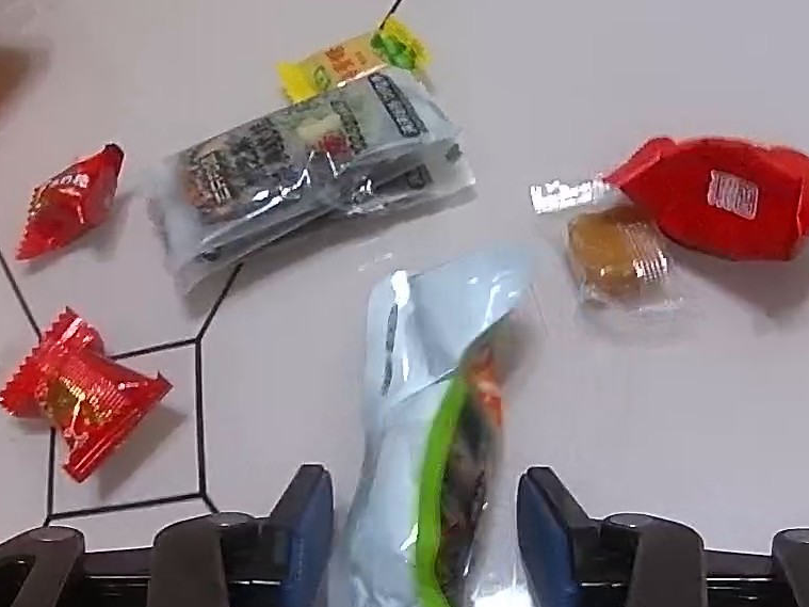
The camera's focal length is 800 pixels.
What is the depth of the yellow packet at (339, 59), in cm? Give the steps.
True size ~ 4.7 cm
Opposite edges: (280, 75), (419, 39)
Apparent size = sqrt((419 - 280)**2 + (75 - 39)**2) = 144 px
Distance = focal length * true size / apparent size = 800 * 4.7 / 144 = 26.1 cm
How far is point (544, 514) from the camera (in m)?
0.11
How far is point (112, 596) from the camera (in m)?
0.08
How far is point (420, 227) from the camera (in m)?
0.22
